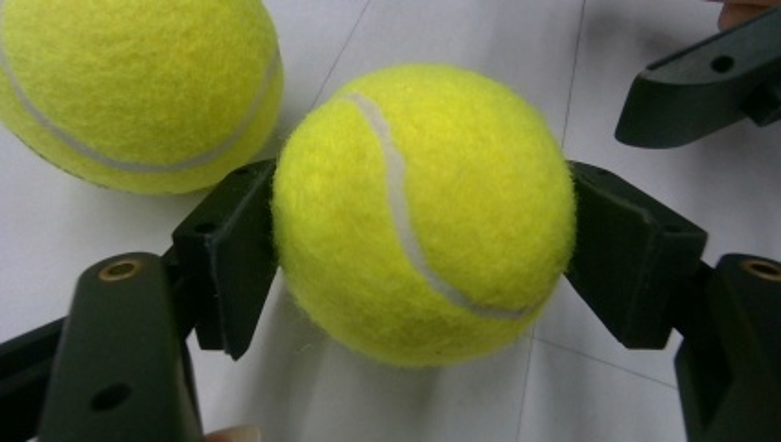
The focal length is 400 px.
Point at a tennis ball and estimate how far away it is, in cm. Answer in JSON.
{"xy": [424, 201], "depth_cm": 6.0}
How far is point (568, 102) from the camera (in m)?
0.163
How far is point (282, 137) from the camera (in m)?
0.137
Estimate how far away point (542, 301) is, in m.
0.073
